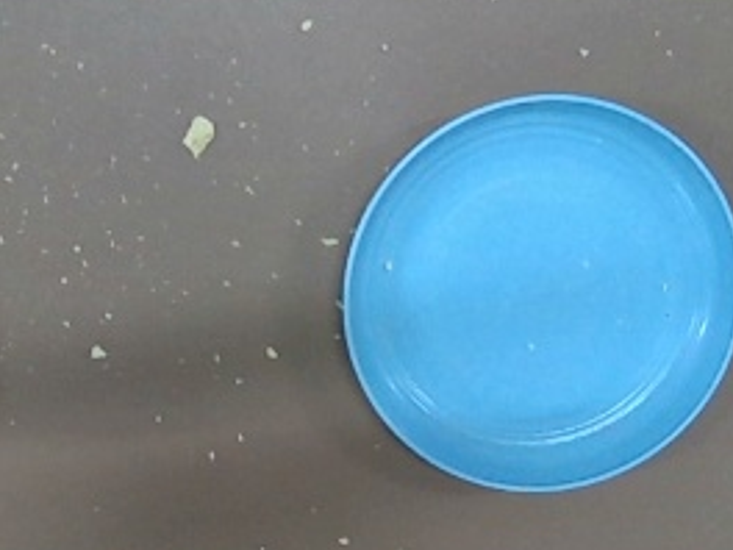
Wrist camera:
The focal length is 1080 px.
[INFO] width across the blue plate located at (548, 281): 198 millimeters
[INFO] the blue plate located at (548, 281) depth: 547 millimeters
